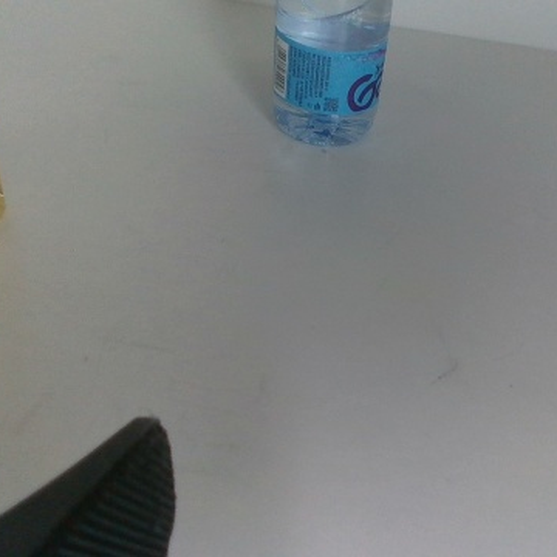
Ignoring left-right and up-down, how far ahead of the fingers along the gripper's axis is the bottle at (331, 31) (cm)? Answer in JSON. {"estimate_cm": 29.8}
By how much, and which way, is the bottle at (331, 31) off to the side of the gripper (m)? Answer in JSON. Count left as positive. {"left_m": 0.017}
